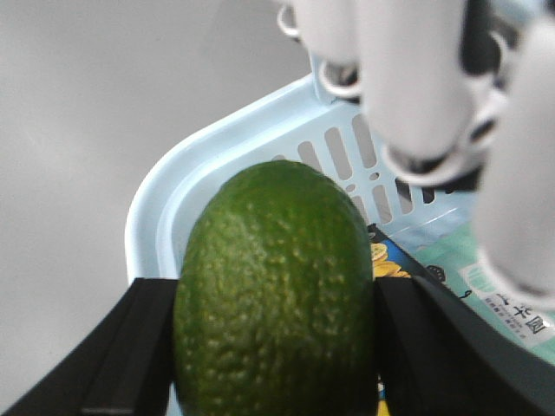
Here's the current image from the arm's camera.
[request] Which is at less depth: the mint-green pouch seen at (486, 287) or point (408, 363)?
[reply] Point (408, 363)
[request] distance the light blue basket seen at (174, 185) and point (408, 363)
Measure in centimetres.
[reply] 16.5 centimetres
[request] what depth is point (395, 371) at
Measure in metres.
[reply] 0.092 metres
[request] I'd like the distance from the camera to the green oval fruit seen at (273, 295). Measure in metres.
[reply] 0.093 metres
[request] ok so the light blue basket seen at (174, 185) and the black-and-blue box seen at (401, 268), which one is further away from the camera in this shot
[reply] The black-and-blue box
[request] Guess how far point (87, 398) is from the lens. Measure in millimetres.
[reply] 72 millimetres
